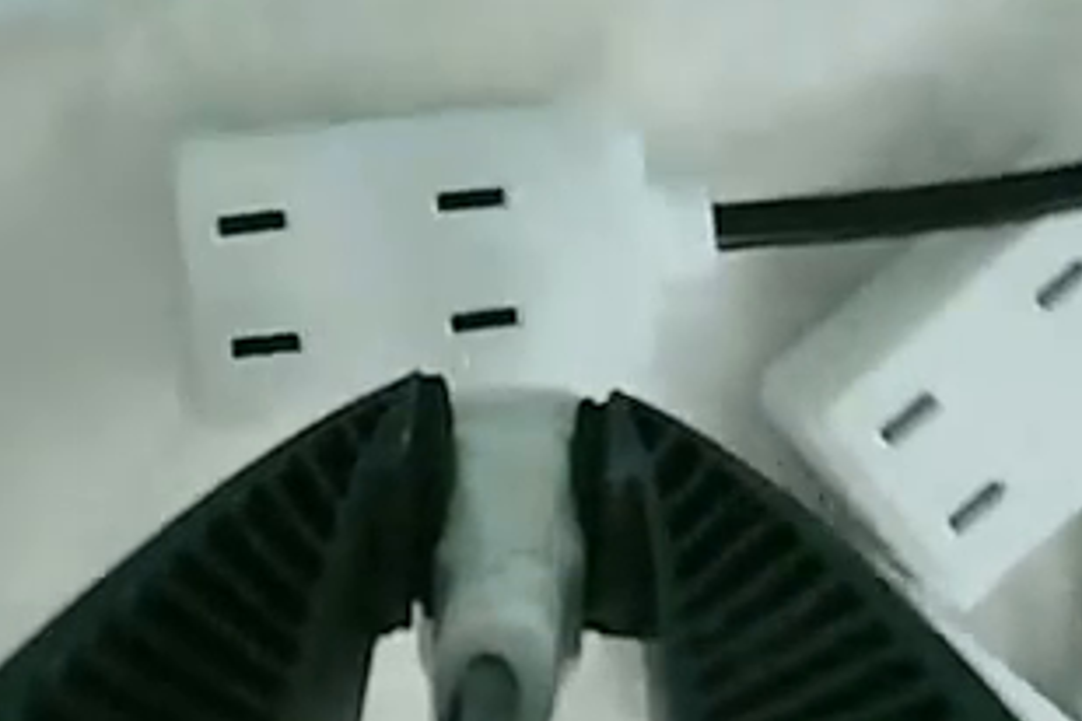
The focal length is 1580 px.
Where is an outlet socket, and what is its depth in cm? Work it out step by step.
Pixel: (397, 260)
Opposite edges: (182, 271), (714, 244)
Apparent span = sqrt((714 - 182)^2 + (271 - 244)^2) = 533 px
Physical span: about 5.4 cm
Distance from the camera = focal length * physical span / apparent span = 1580 * 5.4 / 533 = 16.0 cm
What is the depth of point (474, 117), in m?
0.159
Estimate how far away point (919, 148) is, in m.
0.184
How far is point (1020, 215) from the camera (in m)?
0.166
